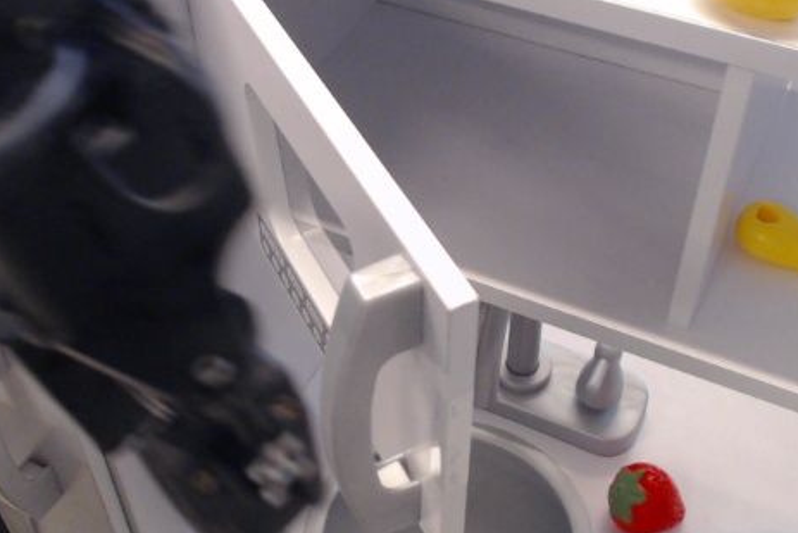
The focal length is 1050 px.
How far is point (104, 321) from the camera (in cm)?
19.4
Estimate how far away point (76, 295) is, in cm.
18.9
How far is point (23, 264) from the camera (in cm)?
18.1
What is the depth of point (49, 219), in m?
0.180
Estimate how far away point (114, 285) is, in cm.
19.5
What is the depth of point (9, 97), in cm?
16.8
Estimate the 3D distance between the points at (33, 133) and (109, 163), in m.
0.020
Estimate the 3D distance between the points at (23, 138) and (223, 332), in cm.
4.6
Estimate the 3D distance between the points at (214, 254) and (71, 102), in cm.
4.0
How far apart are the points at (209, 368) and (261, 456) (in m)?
0.020
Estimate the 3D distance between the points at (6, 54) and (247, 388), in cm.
6.6
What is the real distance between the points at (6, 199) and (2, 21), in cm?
3.1
